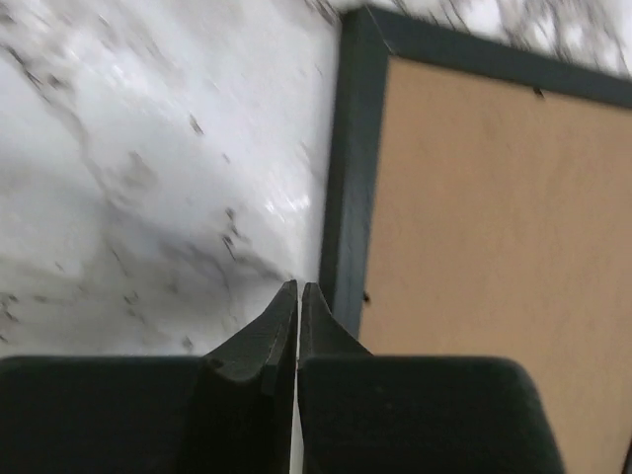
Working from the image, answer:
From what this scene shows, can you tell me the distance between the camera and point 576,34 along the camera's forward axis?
207mm

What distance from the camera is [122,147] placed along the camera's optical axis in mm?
125

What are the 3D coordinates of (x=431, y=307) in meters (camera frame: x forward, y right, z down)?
(0.190, 0.055, 0.032)

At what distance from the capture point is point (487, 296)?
20.7 centimetres

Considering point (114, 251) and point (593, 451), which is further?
point (593, 451)

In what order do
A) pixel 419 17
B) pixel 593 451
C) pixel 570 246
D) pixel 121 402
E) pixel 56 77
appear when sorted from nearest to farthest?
pixel 121 402, pixel 56 77, pixel 419 17, pixel 570 246, pixel 593 451

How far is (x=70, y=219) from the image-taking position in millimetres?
123

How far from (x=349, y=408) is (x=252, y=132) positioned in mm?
126

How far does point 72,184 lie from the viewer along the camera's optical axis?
0.398ft

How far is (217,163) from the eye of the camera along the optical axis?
0.458ft

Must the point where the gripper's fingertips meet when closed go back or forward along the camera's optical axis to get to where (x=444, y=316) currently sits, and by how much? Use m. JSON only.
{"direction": "forward", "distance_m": 0.047}

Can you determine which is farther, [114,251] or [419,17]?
[419,17]

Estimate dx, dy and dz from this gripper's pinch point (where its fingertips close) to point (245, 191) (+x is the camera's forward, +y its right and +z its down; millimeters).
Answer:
(-3, -21, -38)

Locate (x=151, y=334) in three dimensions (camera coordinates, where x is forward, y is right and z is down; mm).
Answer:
(143, -62, 34)

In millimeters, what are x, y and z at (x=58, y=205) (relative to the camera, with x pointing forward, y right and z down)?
(121, -82, -11)

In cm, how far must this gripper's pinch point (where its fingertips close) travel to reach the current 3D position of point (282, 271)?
1.6

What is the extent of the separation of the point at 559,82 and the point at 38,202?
0.749 ft

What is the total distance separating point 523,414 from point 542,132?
0.668ft

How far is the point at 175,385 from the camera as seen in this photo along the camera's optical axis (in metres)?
0.037

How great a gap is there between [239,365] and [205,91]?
0.099 metres

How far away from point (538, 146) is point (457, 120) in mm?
58

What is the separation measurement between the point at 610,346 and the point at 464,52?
0.251 meters

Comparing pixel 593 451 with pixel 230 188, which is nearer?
pixel 230 188

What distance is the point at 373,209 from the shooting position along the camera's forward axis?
162mm

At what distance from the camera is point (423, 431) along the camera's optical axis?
3.1 cm

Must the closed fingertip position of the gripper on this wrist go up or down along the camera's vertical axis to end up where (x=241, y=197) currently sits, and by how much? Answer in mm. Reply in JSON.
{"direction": "up", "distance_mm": 35}

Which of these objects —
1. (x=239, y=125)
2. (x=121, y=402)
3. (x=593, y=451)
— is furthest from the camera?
(x=593, y=451)
